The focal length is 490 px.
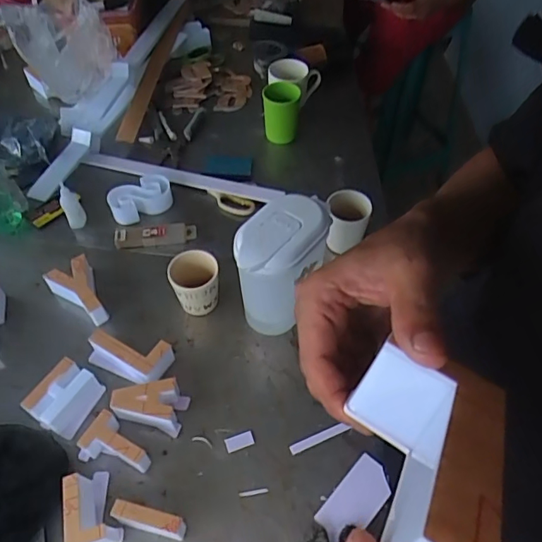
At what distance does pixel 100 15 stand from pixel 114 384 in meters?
0.887

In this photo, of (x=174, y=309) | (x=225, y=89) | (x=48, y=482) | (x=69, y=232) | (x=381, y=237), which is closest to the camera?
(x=381, y=237)

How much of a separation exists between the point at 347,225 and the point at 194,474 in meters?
0.428

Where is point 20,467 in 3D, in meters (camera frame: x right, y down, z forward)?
(-0.313, 0.246, 0.614)

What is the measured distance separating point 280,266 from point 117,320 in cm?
31.6

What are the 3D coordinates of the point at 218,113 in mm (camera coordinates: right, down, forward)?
(-118, -351, 1096)

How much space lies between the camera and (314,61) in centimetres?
105.5

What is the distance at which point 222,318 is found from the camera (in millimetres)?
780

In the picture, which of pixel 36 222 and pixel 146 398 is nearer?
pixel 146 398

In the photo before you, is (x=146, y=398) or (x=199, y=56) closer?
(x=146, y=398)

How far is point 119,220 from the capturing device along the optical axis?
90.0cm

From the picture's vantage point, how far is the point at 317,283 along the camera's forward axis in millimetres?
269

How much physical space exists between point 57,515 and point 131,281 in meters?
0.367

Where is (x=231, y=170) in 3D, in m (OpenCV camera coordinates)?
(-0.078, -0.197, 0.966)

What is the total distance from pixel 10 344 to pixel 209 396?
349 millimetres

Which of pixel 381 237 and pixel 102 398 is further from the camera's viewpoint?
pixel 102 398

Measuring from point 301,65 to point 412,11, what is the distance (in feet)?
1.071

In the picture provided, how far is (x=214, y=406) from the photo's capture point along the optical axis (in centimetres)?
69.1

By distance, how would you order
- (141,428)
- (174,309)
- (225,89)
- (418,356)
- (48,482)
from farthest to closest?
(225,89) > (174,309) > (141,428) > (48,482) > (418,356)

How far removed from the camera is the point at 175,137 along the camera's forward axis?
1.034 m

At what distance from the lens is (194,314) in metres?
0.778

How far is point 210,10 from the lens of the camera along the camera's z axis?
130.3cm

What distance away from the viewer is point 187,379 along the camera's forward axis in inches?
28.10
